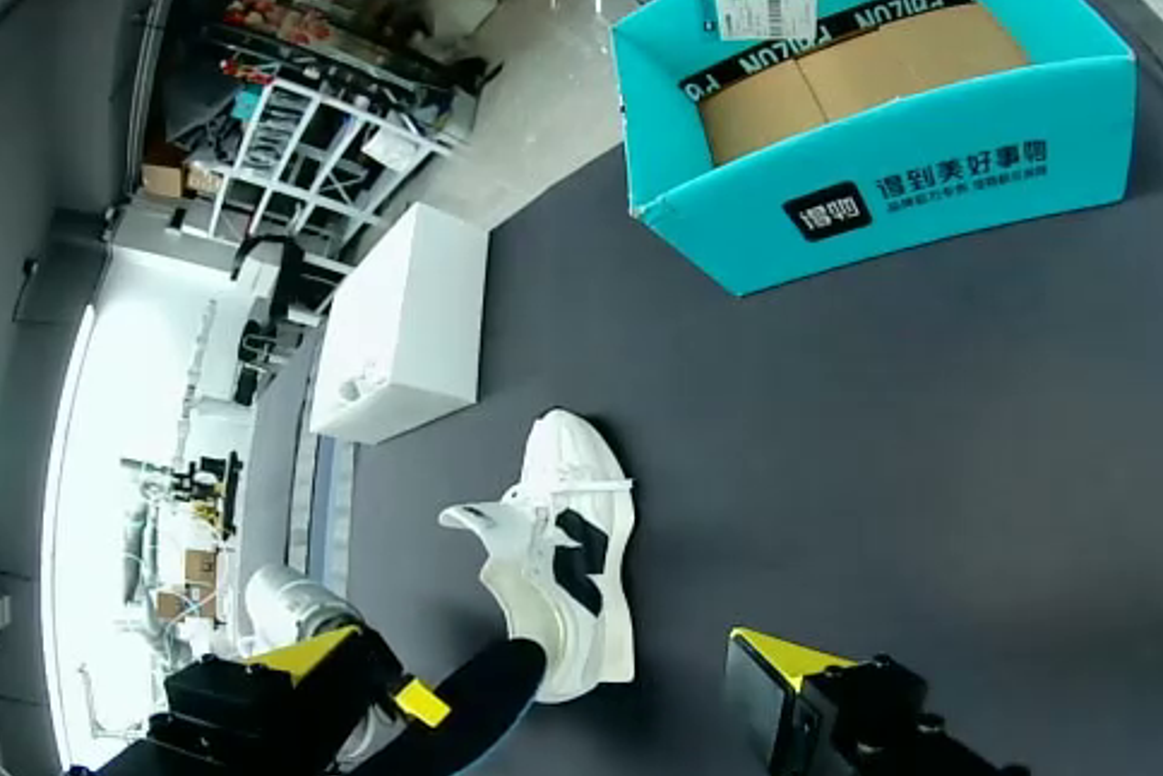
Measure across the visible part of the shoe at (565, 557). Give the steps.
Actual size ~ 22.0 cm
Endpoints: (521, 476), (631, 676)
Size in pixels = sqrt((631 - 521)**2 + (676 - 476)**2) = 228 px
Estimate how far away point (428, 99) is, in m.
2.731
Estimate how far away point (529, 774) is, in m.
0.523
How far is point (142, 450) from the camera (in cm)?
339.0
